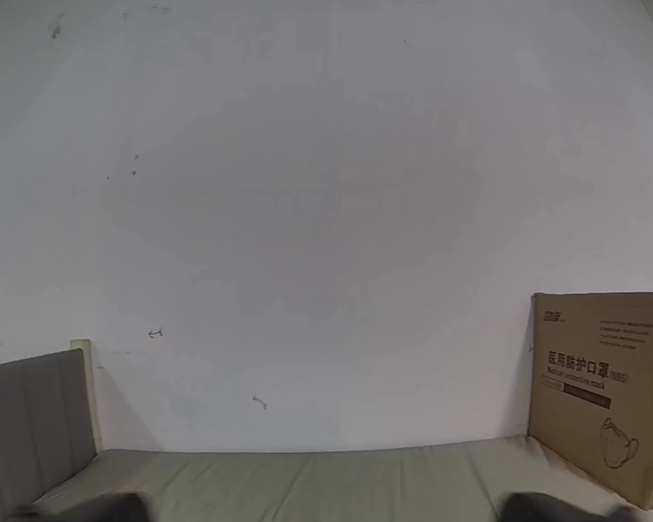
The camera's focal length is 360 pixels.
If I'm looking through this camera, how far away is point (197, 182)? ~44.3 in
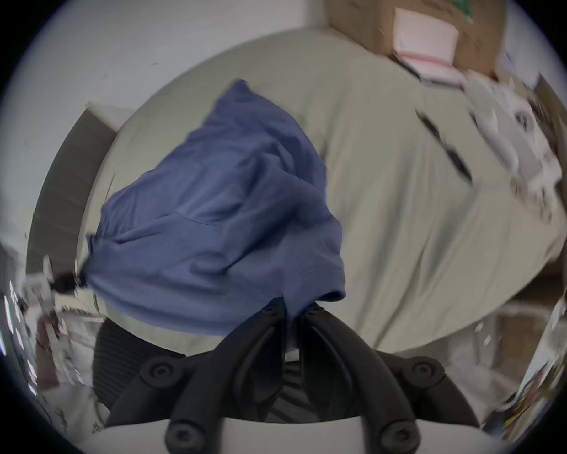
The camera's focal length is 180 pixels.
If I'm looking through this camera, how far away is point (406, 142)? ~7.2 in
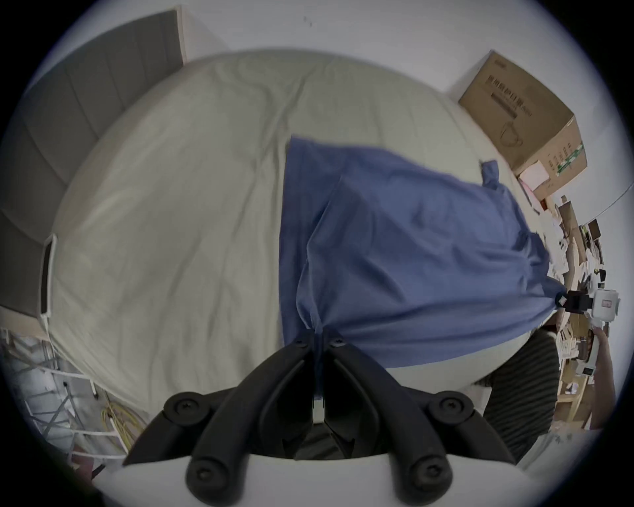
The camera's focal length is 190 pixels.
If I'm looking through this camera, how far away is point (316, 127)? ~9.9 in
